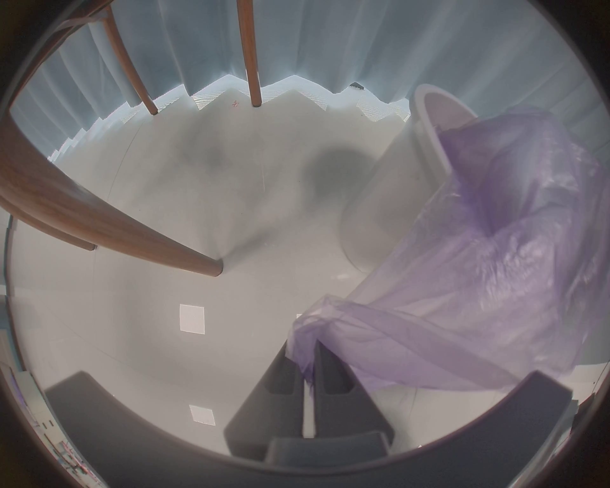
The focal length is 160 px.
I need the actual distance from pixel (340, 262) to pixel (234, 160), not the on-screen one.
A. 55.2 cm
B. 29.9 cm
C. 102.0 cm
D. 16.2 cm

B

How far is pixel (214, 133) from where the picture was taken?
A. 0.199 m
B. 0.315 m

B

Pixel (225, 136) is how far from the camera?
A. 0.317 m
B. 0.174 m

A

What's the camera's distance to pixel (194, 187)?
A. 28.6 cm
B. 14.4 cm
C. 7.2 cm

A

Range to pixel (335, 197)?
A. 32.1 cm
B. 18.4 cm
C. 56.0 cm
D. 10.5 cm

A

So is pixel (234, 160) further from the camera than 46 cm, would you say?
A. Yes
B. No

B

